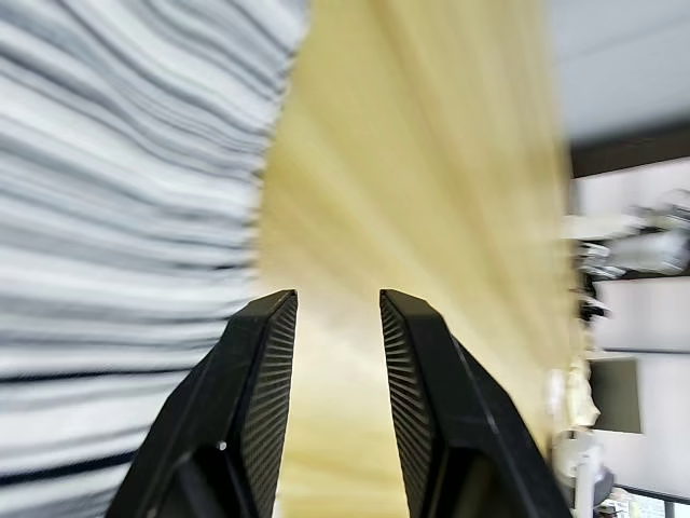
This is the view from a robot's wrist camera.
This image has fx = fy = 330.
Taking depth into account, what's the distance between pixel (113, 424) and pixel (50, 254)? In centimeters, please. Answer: 5.3 cm
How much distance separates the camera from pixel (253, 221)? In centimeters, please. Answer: 13.5 cm
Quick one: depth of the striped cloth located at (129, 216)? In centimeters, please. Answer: 10.2 cm
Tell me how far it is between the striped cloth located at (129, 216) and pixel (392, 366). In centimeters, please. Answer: 9.1 cm
